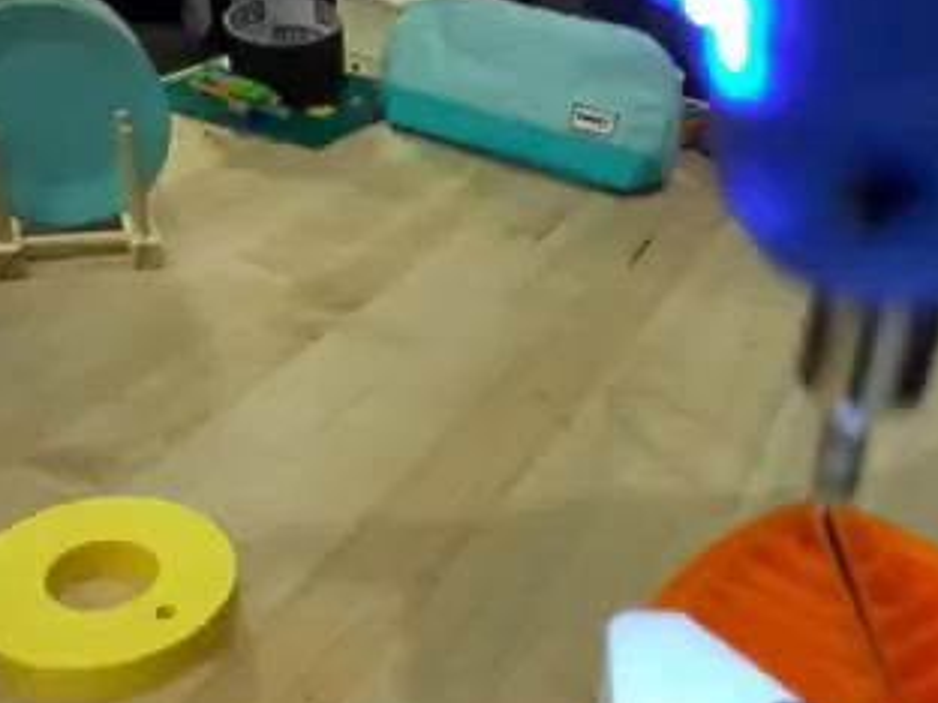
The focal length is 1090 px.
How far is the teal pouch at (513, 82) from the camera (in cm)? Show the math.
Real size ≈ 21.9 cm
Edge pixels: (389, 51), (678, 123)
Size in pixels = sqrt((678 - 389)^2 + (123 - 51)^2) = 298 px
Depth = focal length * real size / size in pixels = 1090 * 21.9 / 298 = 80.1 cm
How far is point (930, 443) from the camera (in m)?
0.544
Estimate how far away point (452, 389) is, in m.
0.534
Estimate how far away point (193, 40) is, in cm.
280.8
